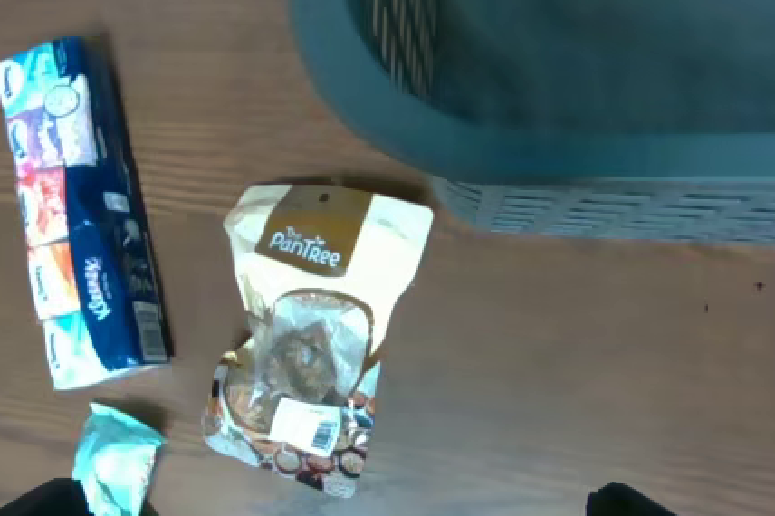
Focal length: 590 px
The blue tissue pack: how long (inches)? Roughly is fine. 10in
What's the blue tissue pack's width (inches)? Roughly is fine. 3in
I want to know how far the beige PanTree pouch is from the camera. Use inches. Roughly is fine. 16in
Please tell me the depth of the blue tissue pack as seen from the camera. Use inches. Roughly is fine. 17in
